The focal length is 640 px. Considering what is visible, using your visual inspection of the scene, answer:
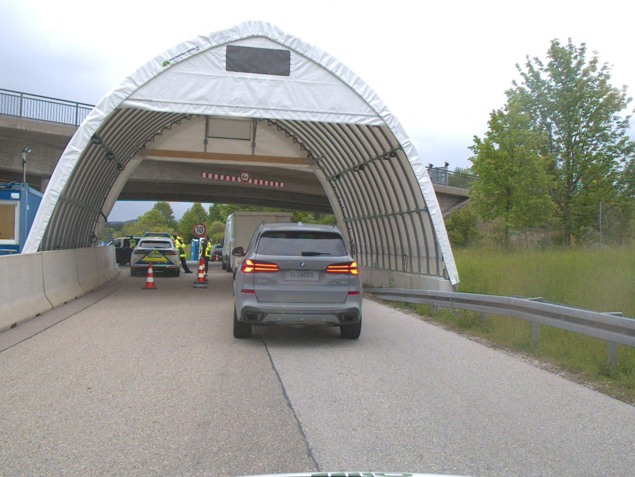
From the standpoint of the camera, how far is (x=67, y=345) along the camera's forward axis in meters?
9.07

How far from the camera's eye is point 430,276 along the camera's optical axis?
1795 cm

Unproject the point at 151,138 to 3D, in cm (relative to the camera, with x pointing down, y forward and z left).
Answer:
(-371, 2496, 642)

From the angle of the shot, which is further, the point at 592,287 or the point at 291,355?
the point at 592,287

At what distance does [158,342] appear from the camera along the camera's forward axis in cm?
933

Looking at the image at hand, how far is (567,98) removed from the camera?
29884 mm

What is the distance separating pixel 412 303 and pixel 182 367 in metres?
8.82

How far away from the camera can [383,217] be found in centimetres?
2185

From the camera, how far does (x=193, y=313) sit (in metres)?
12.9

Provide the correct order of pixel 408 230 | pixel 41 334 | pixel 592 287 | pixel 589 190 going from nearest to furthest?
pixel 41 334, pixel 592 287, pixel 408 230, pixel 589 190

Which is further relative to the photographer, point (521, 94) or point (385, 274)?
point (521, 94)

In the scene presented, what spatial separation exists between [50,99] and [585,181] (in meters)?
26.0

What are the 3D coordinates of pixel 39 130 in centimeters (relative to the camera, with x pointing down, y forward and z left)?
(-478, 3004, 1294)

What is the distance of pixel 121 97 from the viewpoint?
604 inches

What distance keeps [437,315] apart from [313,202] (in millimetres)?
36509

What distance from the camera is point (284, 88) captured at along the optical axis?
1622 cm

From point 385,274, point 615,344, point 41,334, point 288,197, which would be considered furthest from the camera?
point 288,197

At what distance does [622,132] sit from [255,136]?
18281mm

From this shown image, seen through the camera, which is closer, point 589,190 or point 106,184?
point 106,184

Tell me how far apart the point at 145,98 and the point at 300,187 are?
26.8 m

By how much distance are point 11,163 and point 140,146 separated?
10.6 meters

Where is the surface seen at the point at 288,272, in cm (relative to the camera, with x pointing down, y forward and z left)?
(45, 910, 41)

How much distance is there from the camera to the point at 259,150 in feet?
85.7
